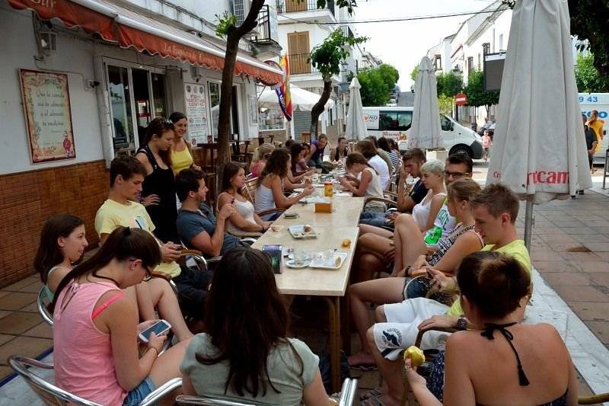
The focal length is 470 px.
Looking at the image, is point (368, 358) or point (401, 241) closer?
point (368, 358)

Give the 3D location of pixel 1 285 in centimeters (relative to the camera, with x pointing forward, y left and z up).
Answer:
(477, 305, -83)

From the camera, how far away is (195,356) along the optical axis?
1.62 metres

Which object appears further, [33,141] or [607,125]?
[607,125]

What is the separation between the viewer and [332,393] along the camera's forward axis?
267 cm

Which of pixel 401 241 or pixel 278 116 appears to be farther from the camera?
pixel 278 116

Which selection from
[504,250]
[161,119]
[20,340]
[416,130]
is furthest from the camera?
[416,130]

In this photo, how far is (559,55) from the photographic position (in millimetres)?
3363

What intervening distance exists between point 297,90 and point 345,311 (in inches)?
573

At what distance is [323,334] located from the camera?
12.0ft

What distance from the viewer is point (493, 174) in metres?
3.65

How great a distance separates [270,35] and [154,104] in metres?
6.46

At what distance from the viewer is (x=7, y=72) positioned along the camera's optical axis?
493cm

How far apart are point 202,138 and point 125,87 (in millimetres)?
2863

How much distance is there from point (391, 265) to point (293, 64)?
25.8 meters

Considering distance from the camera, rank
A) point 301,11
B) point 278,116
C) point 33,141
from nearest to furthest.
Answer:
point 33,141, point 278,116, point 301,11

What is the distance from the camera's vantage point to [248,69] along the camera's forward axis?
9164 mm

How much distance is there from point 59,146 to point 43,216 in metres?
0.90

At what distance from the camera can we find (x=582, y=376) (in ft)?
9.59

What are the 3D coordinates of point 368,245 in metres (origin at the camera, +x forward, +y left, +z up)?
(4.23, -0.57, -0.38)

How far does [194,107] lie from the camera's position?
994cm

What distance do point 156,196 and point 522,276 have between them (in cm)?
313

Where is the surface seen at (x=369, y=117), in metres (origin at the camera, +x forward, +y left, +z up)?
(18.66, -2.57, 3.36)
